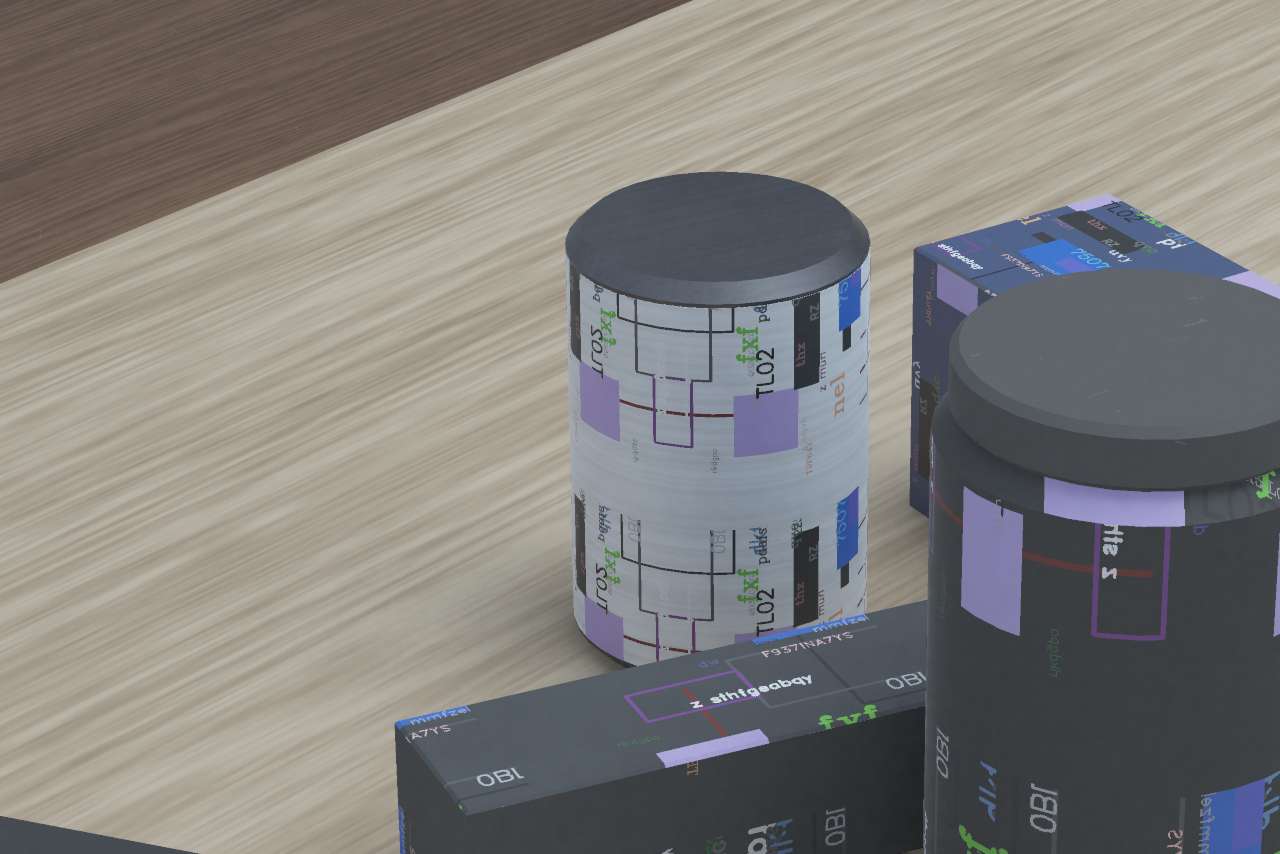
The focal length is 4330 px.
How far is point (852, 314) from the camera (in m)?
1.040
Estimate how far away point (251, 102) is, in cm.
300.6
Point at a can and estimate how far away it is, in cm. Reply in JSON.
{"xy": [716, 413], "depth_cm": 103.1}
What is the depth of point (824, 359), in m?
1.036
